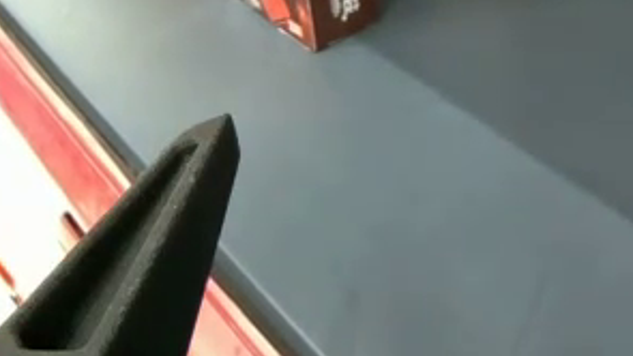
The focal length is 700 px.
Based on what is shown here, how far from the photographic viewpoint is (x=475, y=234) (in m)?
0.253

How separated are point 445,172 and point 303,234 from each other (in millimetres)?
59

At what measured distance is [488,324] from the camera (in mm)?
229

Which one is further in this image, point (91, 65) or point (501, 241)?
point (91, 65)

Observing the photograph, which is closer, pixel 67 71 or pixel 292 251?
pixel 292 251

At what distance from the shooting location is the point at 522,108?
0.291 m

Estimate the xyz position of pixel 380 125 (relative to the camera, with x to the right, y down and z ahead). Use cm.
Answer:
(2.8, -2.2, 29.6)

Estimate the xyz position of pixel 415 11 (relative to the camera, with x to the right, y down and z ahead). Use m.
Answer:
(0.049, -0.082, 0.347)

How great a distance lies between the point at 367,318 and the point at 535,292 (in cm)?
5.7

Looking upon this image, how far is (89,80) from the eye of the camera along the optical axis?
0.345 m

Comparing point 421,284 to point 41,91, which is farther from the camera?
point 41,91

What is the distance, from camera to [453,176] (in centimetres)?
27.2

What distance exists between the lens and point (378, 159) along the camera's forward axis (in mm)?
284

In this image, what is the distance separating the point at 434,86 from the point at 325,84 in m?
0.048

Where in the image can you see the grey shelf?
(524,206)

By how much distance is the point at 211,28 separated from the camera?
36.0 cm

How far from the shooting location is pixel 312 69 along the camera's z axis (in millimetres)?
328

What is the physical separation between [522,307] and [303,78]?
148 millimetres
